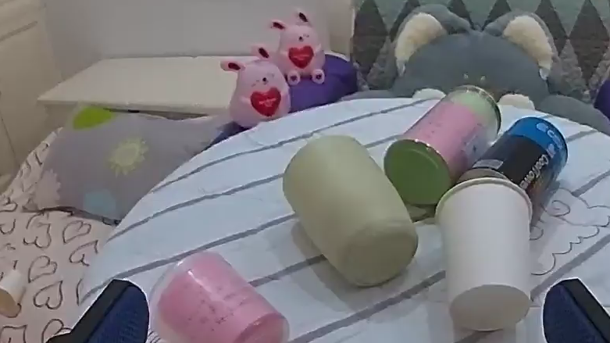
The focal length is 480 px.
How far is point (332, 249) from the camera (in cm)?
32.8
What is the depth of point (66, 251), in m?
1.01
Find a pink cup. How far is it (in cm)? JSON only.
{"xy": [203, 302], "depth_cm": 25.8}
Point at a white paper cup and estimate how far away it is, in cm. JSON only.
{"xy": [485, 215], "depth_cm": 30.5}
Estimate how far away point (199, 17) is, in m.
1.55
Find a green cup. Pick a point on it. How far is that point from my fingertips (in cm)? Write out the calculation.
Where the fingertips would meet: pixel (341, 271), depth ≈ 13.1 cm
Green cup: pixel (351, 211), depth ≈ 32.6 cm
Forward = object depth − fingertip depth = 32.6 − 13.1 = 19.5 cm
Right of the fingertips ≈ 0.6 cm
Down from the fingertips ≈ 1.0 cm
Distance = √(forward² + right² + down²) = √(19.5² + 0.6² + 1.0²) = 19.5 cm
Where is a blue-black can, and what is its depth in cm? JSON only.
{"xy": [529, 155], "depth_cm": 37.0}
